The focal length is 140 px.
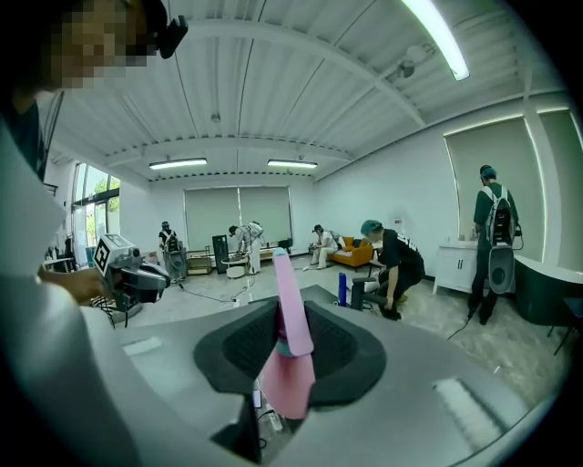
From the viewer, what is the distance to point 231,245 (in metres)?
4.428

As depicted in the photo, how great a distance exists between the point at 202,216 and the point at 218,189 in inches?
41.37

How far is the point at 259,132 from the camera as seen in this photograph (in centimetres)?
225.1

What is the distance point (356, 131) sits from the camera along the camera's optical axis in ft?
7.578

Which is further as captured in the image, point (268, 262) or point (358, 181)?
point (268, 262)

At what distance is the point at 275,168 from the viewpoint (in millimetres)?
4196

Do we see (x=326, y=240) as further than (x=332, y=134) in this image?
Yes

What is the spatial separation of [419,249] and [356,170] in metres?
2.540

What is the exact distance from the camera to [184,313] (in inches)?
68.03

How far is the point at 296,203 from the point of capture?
508.2 cm

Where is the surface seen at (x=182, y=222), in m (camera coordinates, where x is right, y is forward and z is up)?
(-3.507, 3.764, 0.347)

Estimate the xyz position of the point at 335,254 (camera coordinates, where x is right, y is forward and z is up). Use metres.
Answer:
(1.206, 3.626, -0.577)

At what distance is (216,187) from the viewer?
4.113 m

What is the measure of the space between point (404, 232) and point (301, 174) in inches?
153.34

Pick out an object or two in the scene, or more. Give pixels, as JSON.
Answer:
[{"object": "bottle", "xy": [290, 365]}]

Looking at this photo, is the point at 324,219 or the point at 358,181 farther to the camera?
the point at 324,219

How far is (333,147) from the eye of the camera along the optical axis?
9.811ft

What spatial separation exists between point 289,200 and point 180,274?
4.209 m
